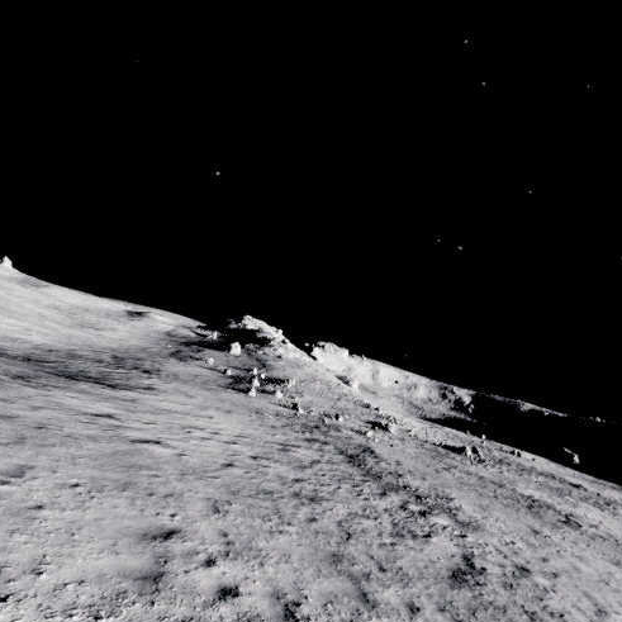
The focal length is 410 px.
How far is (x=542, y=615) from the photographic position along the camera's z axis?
32.9 ft

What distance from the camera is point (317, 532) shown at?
10724 millimetres

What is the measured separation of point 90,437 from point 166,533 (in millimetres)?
6420

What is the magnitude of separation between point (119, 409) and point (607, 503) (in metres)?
53.8

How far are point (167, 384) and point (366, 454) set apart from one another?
21455 mm

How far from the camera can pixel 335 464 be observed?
22.6m

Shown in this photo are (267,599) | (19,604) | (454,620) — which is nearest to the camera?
(19,604)

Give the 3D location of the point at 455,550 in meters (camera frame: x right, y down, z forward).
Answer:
(4.84, 8.08, 13.30)

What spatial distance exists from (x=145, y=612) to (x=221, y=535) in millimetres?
3377

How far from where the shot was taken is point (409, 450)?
43.3m

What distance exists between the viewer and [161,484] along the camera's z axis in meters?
10.3

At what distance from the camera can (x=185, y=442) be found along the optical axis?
16.2m

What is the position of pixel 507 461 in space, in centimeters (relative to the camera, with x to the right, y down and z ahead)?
(3088, 2399, 6241)

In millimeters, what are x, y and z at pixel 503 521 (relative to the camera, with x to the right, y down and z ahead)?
(10174, 11199, 20920)

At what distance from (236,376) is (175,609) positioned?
2594 inches

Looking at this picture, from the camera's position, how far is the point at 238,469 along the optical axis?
1481cm

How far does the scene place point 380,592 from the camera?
27.2ft

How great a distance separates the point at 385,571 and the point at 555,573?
924 centimetres

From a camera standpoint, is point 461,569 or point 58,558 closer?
point 58,558

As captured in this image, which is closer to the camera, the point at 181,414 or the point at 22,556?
the point at 22,556

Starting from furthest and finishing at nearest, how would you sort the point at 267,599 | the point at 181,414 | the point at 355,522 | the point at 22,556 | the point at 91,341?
the point at 91,341 → the point at 181,414 → the point at 355,522 → the point at 267,599 → the point at 22,556

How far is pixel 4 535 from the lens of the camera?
5719 millimetres

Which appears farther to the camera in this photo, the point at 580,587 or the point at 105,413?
the point at 105,413
